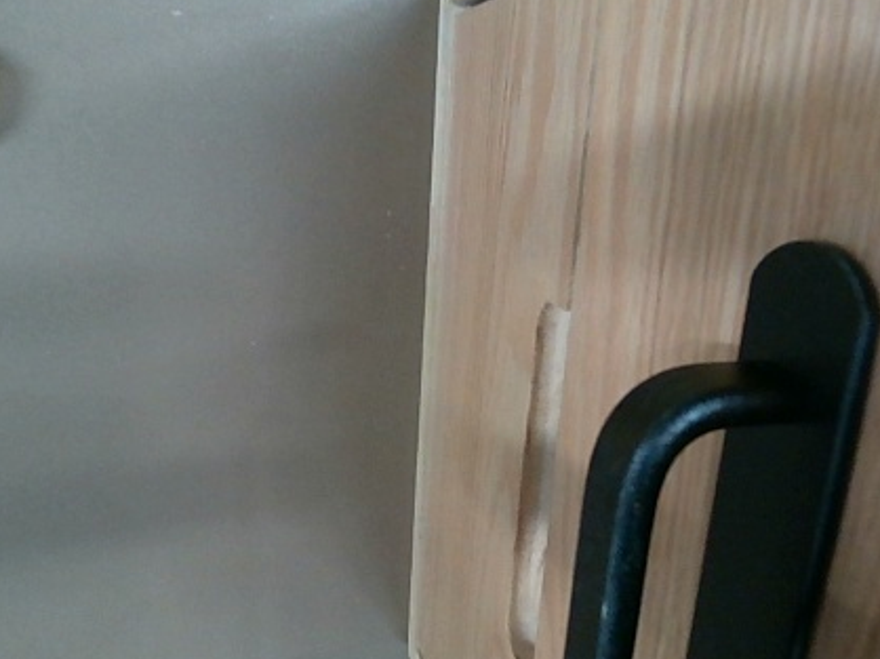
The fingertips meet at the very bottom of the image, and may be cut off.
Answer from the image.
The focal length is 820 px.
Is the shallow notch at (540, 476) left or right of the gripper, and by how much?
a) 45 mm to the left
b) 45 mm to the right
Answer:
b
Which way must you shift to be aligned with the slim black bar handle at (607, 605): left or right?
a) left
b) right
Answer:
b
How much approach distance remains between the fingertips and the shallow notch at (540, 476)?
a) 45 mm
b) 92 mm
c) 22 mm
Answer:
b
